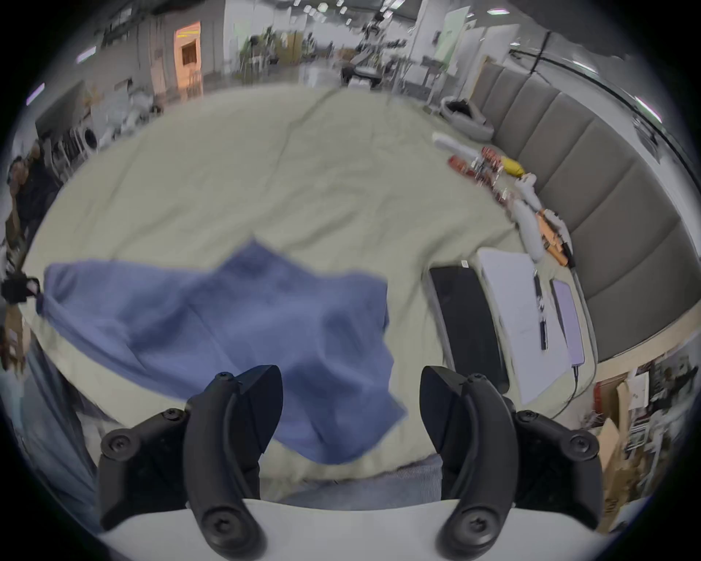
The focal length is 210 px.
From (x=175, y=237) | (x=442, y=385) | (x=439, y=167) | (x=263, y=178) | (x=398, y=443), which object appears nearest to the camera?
(x=442, y=385)

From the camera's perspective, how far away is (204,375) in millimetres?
153

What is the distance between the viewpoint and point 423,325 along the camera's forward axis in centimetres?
19.8

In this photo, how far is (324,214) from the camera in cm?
24.5

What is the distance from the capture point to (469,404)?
62mm

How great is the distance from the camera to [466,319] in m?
0.202

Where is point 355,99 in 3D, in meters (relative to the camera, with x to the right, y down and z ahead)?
(0.018, -0.609, 0.526)

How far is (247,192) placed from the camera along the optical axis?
9.67 inches

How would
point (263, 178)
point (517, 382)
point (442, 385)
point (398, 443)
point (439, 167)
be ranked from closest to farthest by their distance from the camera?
point (442, 385), point (398, 443), point (517, 382), point (263, 178), point (439, 167)

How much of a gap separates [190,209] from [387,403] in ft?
1.077

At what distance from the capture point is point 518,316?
21.8cm

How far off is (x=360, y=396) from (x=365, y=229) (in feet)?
0.592

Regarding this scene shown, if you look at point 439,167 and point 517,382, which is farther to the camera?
point 439,167

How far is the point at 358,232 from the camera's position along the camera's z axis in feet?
0.786

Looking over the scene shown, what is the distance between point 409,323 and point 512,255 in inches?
9.20

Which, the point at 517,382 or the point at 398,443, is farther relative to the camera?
the point at 517,382

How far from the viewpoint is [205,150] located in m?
0.289

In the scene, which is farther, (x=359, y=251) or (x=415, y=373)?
(x=359, y=251)

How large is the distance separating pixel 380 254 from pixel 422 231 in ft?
0.251

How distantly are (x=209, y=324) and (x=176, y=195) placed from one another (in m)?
0.227

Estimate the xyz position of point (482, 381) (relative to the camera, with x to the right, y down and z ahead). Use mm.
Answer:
(57, 44, 72)

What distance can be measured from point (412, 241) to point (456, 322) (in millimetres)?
110

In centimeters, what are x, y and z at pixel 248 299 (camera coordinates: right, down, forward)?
(-9.7, 1.8, 18.1)
